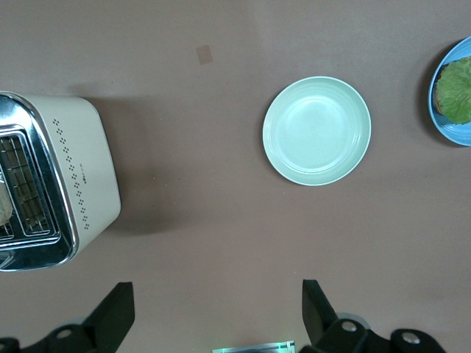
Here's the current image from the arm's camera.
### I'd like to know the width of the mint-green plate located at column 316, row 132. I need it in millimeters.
Around 202 millimeters across.

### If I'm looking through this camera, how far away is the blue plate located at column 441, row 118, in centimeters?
52.7 centimeters from the camera.

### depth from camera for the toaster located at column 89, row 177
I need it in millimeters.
I'd estimate 448 millimeters.

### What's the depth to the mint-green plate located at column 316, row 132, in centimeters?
About 53.7 centimeters.

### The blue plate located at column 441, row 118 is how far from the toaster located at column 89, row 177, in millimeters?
Roughly 630 millimeters in a straight line.

